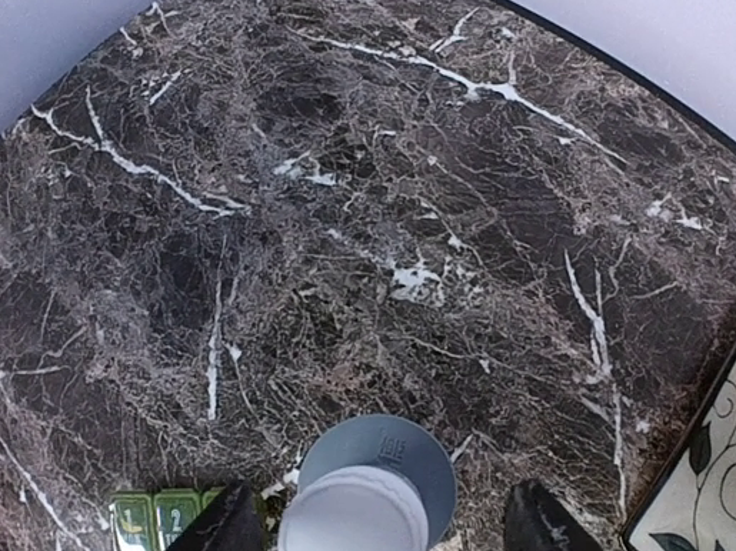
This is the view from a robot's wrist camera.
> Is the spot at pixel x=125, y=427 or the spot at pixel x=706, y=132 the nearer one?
The spot at pixel x=125, y=427
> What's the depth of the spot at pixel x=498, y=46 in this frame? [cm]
34.8 centimeters
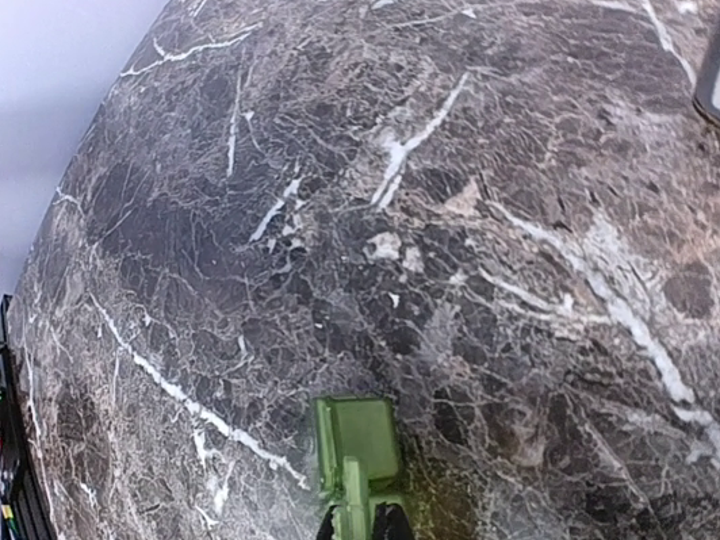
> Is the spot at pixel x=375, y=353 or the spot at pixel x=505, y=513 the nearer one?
The spot at pixel x=505, y=513
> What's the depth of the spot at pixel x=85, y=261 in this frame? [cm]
35.4 centimeters
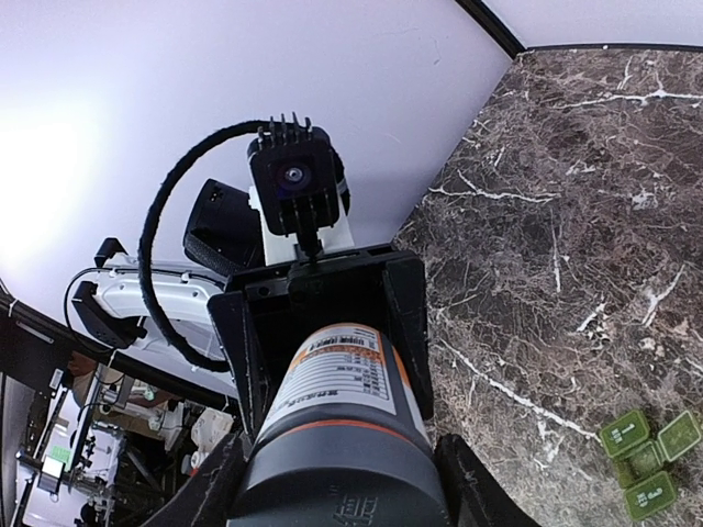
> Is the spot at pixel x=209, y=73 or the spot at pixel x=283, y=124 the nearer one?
The spot at pixel x=283, y=124
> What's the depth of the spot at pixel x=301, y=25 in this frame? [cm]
56.1 centimeters
